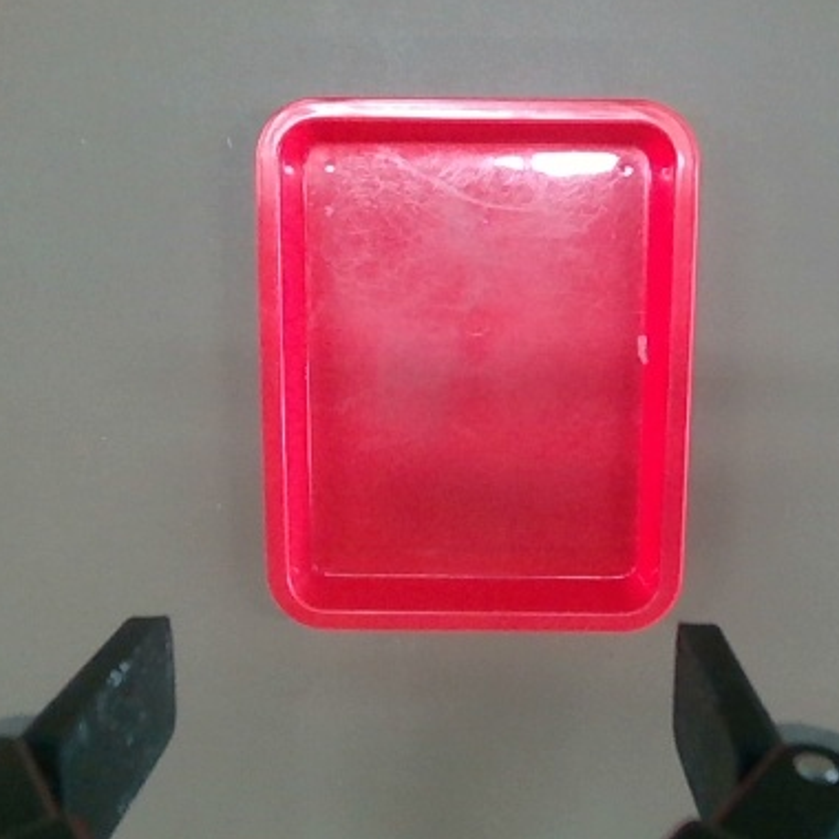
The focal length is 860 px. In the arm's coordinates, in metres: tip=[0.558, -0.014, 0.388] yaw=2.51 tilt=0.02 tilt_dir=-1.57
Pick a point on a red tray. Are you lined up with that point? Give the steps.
Red tray: pixel (471, 360)
Going straight down, the gripper lands at: (473, 361)
Offset right in the image ≈ -0.001 m
Offset up in the image ≈ 0.000 m
Image right, in the arm's axes = (cos(yaw), sin(yaw)) = (cos(2.51), sin(2.51)) = (-0.807, 0.590)
Image up, in the arm's axes = (-sin(yaw), cos(yaw)) = (-0.590, -0.807)
Move = offset right × image right + offset up × image up = -0.001 × (-0.807, 0.590) + 0.000 × (-0.590, -0.807) = (0.001, -0.001) m
Target = tip + move = (0.558, -0.014) + (0.001, -0.001) = (0.559, -0.015) m
Length of the move = √(0.001² + (-0.001)²) = 0.001 m
Lined up (within 0.02 m)? 0.001 < 0.02, so yes
